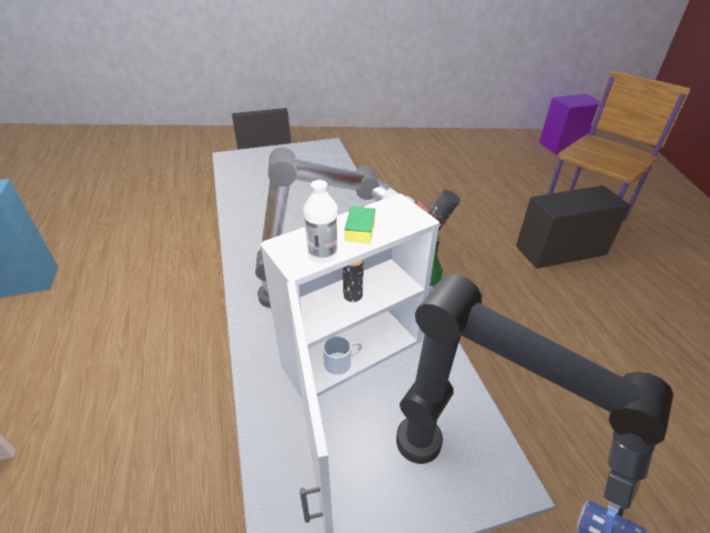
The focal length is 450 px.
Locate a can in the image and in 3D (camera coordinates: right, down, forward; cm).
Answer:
(353, 281), at (-0.4, 3.7, 112.0)

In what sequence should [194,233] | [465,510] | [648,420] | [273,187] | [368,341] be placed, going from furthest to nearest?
[194,233] → [368,341] → [273,187] → [465,510] → [648,420]

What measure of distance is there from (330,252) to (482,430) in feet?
2.039

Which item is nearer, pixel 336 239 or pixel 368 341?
pixel 336 239

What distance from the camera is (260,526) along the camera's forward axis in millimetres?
976

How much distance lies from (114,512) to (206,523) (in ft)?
1.091

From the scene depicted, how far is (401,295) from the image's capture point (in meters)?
1.194

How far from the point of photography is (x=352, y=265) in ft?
3.568

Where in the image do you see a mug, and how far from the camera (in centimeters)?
[338,349], 130.1 centimeters

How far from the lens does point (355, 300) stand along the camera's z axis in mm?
1165

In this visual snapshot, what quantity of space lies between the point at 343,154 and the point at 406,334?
49.04 inches

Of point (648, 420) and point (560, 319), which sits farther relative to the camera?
point (560, 319)

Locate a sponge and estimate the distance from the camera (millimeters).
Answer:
[359,224], 1007 millimeters

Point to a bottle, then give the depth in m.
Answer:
(321,224), 0.898 m

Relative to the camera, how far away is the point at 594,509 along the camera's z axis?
880mm

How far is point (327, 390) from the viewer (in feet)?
4.047

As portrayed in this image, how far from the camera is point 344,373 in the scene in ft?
4.135

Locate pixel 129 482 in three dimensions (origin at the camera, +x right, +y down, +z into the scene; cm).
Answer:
(-82.9, 79.3, 164.6)

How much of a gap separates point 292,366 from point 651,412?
31.09 inches

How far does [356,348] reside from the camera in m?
1.330

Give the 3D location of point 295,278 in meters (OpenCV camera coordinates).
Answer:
(-0.123, 0.024, 0.927)
